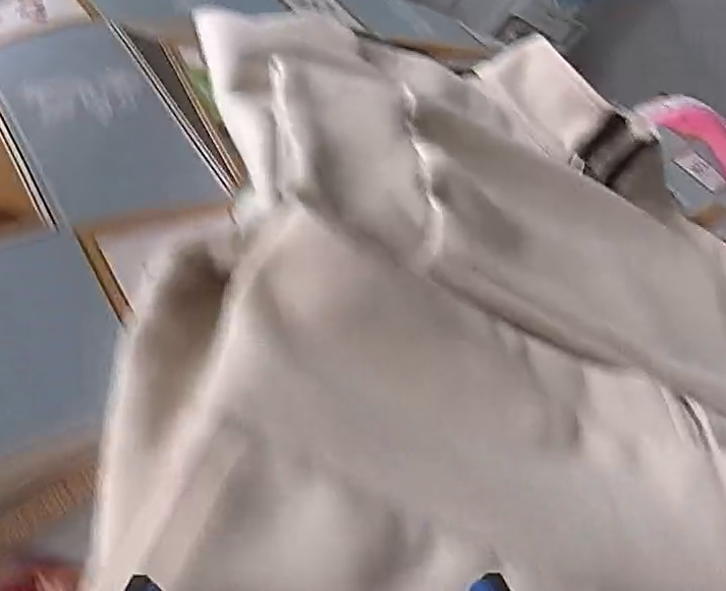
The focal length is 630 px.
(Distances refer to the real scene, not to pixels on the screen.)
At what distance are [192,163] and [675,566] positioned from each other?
0.249 meters

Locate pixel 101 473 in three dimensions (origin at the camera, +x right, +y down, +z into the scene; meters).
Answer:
(-0.070, 0.045, 0.151)

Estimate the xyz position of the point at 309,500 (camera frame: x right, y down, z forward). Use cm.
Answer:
(-1.3, 5.1, 15.1)

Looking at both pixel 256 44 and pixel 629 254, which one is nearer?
pixel 256 44

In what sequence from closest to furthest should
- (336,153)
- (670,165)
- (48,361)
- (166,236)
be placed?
(48,361), (166,236), (336,153), (670,165)

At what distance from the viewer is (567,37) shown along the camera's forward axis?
170.6 cm

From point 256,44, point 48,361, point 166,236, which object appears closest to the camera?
point 48,361

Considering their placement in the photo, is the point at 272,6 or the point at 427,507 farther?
the point at 272,6

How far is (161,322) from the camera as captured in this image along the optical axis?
0.178 meters

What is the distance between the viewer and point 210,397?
0.521 feet

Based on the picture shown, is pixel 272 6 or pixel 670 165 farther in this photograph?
pixel 670 165

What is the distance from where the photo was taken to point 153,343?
0.568 ft

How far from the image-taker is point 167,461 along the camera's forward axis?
14.9 cm

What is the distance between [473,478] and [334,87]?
0.200 m

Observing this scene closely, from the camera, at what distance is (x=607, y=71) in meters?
1.991

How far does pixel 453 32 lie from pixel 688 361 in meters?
0.347

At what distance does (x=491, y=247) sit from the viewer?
0.279m

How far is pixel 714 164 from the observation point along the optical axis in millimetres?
658

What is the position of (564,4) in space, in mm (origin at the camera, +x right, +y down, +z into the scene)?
(592, -880, 1646)

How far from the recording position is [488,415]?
207mm

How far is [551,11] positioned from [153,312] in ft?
5.898

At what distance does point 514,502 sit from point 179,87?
0.229m

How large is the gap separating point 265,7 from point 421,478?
1.081ft
